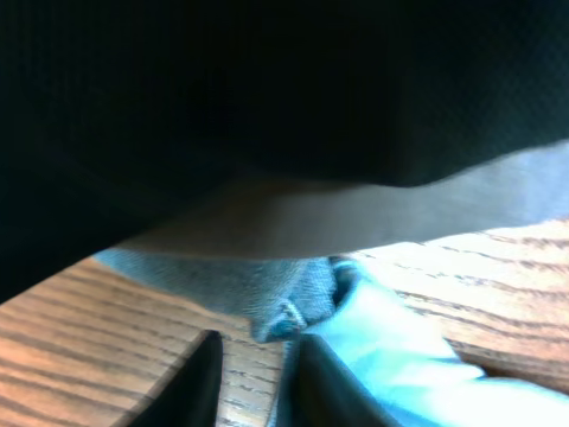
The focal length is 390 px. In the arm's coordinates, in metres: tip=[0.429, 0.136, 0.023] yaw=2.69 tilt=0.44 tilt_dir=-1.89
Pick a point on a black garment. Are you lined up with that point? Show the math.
Black garment: pixel (78, 110)
Going straight down, the gripper lands at: (260, 350)
Error right in the picture ≈ -0.018 m
Error up in the picture ≈ 0.047 m
Picture right, in the arm's axes = (cos(yaw), sin(yaw)) = (cos(2.69), sin(2.69)) = (-0.900, 0.436)
Picture up, in the arm's axes = (-sin(yaw), cos(yaw)) = (-0.436, -0.900)
Move = error right · picture right + error up · picture up = -0.018 · (-0.900, 0.436) + 0.047 · (-0.436, -0.900) = (-0.004, -0.050) m
Goal = tip + move = (0.429, 0.136) + (-0.004, -0.050) = (0.425, 0.086) m
Distance to move = √((-0.004)² + (-0.050)²) = 0.050 m
Lined up (within 0.02 m)? 0.050 ≥ 0.02, so no
